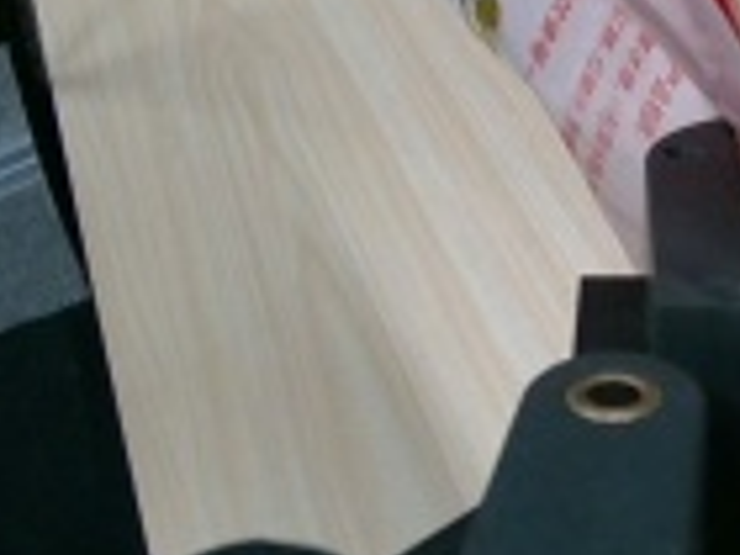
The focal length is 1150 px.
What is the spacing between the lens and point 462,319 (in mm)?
348

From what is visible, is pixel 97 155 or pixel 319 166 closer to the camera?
pixel 319 166

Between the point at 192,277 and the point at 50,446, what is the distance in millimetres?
106

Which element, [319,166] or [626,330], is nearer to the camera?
[626,330]

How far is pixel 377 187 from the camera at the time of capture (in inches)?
15.55

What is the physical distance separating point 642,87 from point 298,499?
0.221 m

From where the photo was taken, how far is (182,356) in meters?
0.377

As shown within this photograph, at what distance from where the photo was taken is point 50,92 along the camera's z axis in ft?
1.636

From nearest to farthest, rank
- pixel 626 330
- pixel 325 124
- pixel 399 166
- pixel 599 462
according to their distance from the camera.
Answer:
pixel 599 462 → pixel 626 330 → pixel 399 166 → pixel 325 124

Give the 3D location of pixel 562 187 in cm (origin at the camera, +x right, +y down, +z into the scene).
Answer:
(6.1, -2.8, 36.6)

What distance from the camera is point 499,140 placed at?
390mm

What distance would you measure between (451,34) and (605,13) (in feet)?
1.015

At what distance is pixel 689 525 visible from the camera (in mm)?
61

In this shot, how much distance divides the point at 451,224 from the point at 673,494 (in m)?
0.312

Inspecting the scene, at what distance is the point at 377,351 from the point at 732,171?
0.254 meters

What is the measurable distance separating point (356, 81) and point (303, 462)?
6.16 inches

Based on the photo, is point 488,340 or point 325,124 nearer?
point 488,340

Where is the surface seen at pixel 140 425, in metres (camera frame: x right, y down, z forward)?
(-0.063, 0.042, 0.365)

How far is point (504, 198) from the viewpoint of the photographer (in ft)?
1.220

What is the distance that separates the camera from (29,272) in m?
1.353

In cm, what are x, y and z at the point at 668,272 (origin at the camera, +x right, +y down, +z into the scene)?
(2.2, 0.0, 8.3)

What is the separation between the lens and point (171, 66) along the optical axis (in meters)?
0.476

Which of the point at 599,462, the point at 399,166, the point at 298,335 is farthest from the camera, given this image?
the point at 399,166
